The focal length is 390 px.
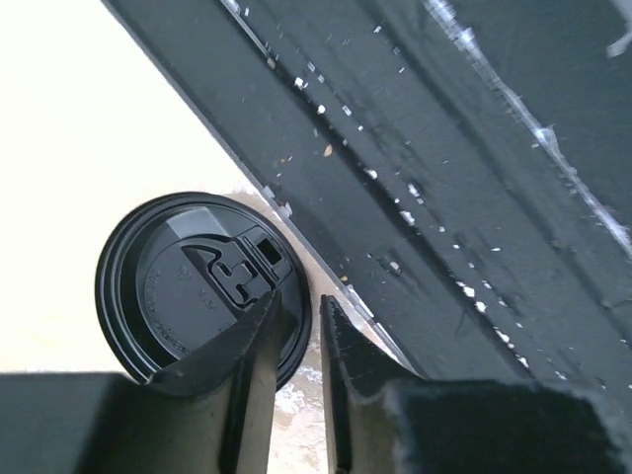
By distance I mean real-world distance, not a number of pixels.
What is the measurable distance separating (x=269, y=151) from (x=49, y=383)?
0.469ft

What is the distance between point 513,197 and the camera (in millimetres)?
158

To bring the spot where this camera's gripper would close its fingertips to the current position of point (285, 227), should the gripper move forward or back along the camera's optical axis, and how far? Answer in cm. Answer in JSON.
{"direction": "forward", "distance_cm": 2.1}

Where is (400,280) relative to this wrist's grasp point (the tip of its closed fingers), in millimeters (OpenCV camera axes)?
(43, -6, 22)

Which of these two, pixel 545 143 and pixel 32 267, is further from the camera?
pixel 32 267

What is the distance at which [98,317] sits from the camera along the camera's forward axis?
16.6 cm

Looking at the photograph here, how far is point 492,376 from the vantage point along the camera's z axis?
172 mm

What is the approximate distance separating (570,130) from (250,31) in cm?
13.6

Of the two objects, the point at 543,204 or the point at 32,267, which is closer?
the point at 543,204

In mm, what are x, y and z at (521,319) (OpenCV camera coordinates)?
(86, 34, 165)

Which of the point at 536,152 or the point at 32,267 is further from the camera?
the point at 32,267

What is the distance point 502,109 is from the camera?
0.500ft

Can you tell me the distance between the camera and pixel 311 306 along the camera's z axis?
0.172m

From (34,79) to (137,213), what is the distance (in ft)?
0.253

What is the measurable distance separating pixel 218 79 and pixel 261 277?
0.286 ft

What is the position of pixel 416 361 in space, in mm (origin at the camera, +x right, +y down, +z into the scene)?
(42, 55, 173)

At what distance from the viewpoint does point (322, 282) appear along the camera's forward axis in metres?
0.170

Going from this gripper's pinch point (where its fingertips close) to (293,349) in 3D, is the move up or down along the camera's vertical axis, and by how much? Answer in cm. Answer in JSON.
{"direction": "down", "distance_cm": 2.4}

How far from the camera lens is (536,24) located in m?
0.147

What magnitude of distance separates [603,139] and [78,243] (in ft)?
0.749

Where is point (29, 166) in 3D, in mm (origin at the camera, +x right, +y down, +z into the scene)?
(-133, -33, 172)

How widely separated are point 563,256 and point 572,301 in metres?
0.020

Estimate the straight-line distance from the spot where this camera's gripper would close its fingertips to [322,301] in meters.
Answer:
0.008

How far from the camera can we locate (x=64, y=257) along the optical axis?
0.176 m

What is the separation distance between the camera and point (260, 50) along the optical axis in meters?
0.162
